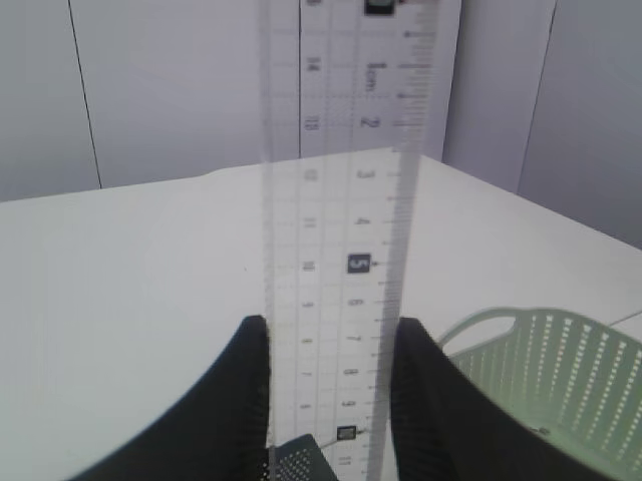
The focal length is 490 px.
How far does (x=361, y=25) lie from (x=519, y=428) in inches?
2.85

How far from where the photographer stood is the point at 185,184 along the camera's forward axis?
798 mm

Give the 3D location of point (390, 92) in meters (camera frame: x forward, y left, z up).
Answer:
(0.095, -0.013, 0.025)

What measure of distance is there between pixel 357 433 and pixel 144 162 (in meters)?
0.884

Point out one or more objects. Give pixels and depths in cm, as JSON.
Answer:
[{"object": "ruler", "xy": [341, 242], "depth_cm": 10.6}]

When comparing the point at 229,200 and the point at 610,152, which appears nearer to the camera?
the point at 229,200

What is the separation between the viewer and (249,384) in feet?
0.287

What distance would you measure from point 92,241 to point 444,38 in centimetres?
91.3

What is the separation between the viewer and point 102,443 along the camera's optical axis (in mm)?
341

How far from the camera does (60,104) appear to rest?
2.704ft

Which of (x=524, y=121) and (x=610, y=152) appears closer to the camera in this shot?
(x=610, y=152)

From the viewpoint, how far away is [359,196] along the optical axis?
102mm

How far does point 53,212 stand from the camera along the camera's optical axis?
2.252 feet

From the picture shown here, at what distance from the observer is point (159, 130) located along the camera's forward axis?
0.917m

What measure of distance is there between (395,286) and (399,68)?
4.7 centimetres

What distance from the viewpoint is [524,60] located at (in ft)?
3.384

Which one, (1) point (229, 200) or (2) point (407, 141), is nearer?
(2) point (407, 141)

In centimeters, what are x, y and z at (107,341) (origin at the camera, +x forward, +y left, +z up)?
(44.2, 19.1, -10.4)
